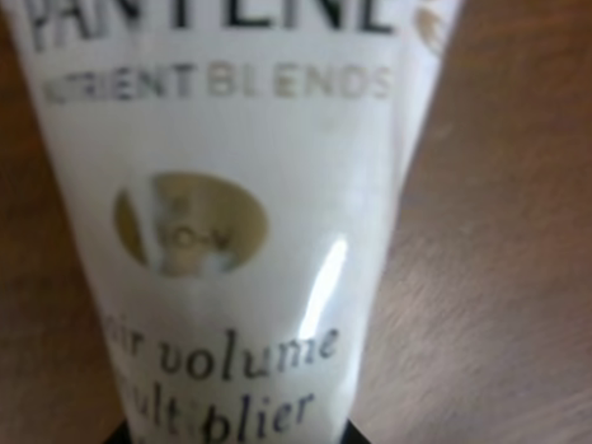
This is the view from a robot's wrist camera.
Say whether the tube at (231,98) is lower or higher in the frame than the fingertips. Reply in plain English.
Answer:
In the frame, the tube at (231,98) appears higher than the fingertips.
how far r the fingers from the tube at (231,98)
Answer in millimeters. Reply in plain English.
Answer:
Straight-line range from the fingertips to the tube at (231,98): 62 mm.
